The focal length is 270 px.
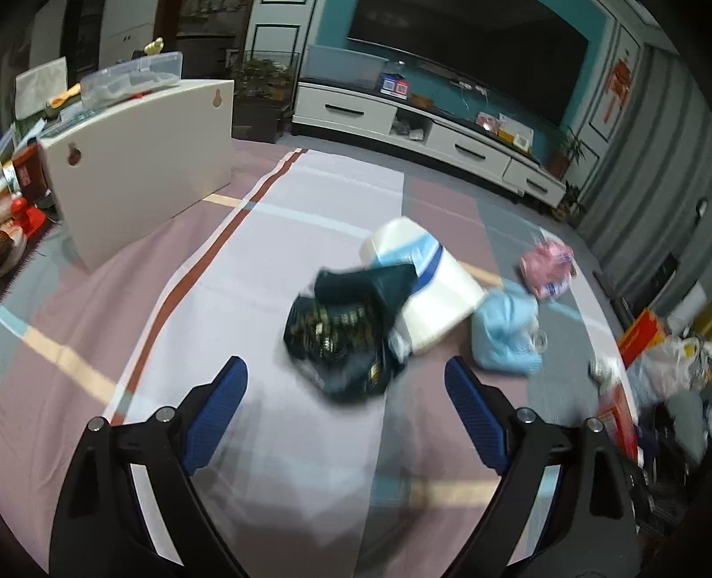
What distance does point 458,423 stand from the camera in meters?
0.151

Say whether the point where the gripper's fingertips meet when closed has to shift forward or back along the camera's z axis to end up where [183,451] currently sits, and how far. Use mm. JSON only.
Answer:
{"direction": "back", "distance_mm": 74}

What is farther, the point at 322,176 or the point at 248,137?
the point at 248,137

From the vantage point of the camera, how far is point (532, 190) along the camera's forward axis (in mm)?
1590

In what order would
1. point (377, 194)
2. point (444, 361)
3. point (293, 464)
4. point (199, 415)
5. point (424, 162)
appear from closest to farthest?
point (199, 415), point (293, 464), point (444, 361), point (377, 194), point (424, 162)

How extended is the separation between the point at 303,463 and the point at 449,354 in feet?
0.415

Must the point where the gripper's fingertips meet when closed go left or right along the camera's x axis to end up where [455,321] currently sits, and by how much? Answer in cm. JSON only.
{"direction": "right", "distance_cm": 7.1}

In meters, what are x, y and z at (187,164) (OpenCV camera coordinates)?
(-0.144, -0.111, 0.203)

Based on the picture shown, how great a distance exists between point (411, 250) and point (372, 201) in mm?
137

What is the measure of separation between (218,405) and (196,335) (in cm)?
8.8

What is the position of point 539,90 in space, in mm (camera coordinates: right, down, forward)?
(1387, -1392, 1189)

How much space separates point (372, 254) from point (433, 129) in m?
1.648

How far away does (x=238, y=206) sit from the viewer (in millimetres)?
249

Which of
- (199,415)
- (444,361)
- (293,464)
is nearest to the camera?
(199,415)

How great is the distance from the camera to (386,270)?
122 mm

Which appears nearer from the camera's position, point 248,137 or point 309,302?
point 309,302

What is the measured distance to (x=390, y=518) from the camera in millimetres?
105

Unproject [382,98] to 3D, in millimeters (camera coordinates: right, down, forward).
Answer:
(218, -1092, 1324)

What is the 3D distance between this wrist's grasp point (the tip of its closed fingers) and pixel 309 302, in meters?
0.033

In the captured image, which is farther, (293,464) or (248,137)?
(248,137)

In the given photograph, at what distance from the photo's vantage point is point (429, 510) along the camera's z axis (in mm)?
110

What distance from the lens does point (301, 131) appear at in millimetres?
1545

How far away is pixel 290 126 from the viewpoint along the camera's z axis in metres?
1.518

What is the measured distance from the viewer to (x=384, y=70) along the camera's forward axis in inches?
51.40

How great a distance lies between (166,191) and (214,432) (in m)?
0.215

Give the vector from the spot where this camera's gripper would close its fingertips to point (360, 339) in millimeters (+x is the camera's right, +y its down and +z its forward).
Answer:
(8, -9, -2)

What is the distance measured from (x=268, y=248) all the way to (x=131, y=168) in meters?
0.138
